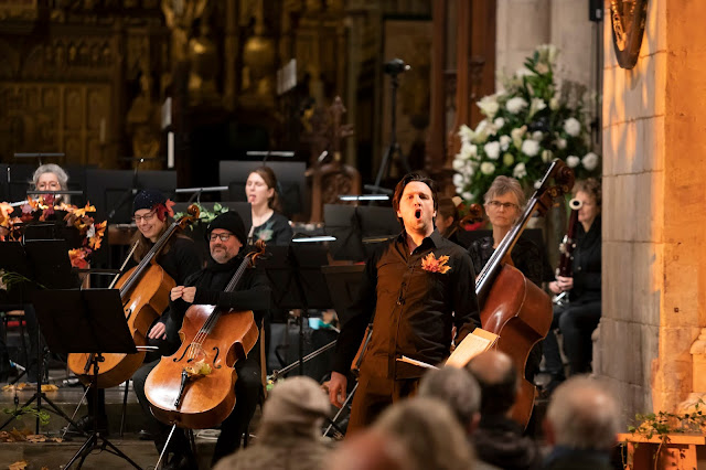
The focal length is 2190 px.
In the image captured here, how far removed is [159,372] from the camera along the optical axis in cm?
1065

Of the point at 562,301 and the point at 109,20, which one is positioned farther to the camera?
the point at 109,20

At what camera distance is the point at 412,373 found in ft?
28.8

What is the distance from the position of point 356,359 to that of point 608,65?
396 centimetres

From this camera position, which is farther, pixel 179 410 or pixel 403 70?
pixel 403 70

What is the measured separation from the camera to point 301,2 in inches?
1153

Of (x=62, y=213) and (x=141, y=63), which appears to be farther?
(x=141, y=63)

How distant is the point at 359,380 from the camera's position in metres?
9.06

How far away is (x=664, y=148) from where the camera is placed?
11.5 metres

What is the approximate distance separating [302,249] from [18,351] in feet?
14.1

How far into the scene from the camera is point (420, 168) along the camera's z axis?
1086 inches

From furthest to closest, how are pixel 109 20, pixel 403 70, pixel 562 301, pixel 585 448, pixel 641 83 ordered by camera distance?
pixel 109 20, pixel 403 70, pixel 562 301, pixel 641 83, pixel 585 448

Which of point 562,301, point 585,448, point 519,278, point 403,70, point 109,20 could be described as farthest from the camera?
point 109,20

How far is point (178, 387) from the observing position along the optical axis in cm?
1046

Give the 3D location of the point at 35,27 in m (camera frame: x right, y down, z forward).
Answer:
(-4.08, -2.67, 28.15)

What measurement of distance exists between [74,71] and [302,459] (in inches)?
896

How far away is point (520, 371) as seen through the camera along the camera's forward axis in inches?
391

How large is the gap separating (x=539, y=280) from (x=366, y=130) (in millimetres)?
18650

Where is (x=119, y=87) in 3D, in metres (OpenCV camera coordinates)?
(-3.02, -1.91, 28.36)

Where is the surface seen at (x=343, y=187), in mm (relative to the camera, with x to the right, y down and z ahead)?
(-93, -477, 21792)

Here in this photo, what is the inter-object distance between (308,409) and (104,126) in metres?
22.2

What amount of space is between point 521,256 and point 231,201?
4.99m

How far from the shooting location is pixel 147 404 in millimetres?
11048
